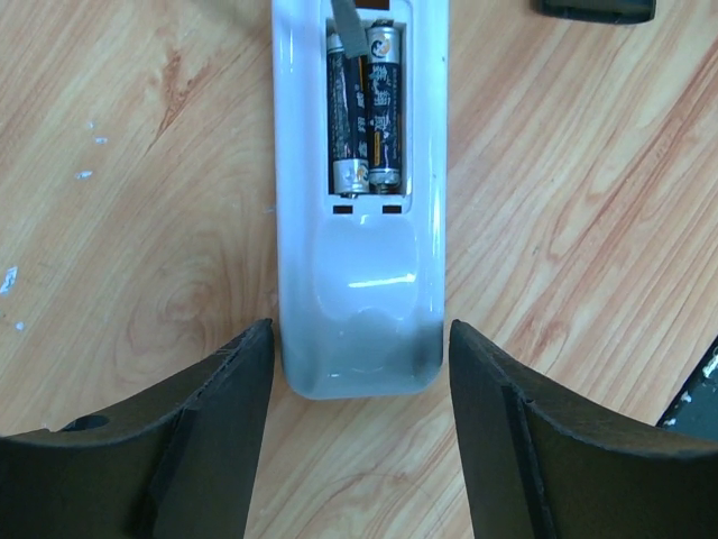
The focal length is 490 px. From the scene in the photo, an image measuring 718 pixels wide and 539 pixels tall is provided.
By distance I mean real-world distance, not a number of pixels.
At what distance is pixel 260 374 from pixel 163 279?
0.05 m

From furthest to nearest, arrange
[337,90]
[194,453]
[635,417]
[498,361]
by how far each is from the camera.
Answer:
[635,417] > [337,90] > [498,361] > [194,453]

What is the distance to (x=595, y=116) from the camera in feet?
0.53

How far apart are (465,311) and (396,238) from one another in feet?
0.14

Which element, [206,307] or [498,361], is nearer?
[498,361]

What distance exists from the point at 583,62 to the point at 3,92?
176 millimetres

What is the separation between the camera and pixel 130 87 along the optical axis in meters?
0.14

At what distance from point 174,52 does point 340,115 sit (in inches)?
2.11

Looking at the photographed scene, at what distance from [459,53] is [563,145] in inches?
1.82

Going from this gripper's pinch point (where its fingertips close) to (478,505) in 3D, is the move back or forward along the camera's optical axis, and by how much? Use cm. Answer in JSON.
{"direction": "back", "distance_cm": 3.9}

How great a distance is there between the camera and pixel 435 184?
13.9 centimetres

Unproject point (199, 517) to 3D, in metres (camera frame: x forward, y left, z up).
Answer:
(0.079, 0.026, -0.041)

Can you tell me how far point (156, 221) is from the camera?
0.14 metres

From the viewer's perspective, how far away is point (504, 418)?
3.61 inches

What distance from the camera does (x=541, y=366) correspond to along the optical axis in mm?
169

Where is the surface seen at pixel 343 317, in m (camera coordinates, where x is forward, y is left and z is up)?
(0.137, 0.004, -0.014)

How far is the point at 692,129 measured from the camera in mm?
167

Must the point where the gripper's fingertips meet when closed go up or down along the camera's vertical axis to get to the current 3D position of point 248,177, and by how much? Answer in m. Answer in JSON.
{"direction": "up", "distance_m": 0.047}

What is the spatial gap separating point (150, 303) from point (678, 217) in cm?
18.1

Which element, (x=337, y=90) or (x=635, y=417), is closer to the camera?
(x=337, y=90)

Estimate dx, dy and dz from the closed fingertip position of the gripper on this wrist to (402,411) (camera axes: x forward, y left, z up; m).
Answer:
(0.014, -0.014, -0.029)

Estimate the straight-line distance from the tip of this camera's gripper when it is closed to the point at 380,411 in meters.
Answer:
0.03

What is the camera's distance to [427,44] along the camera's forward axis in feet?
0.44

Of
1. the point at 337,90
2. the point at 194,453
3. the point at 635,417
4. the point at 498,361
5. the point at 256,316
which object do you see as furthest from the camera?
the point at 635,417

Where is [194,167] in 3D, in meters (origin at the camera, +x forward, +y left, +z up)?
(0.145, 0.049, 0.030)

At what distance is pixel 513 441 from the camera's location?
0.285 ft

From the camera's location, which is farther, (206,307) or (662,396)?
(662,396)
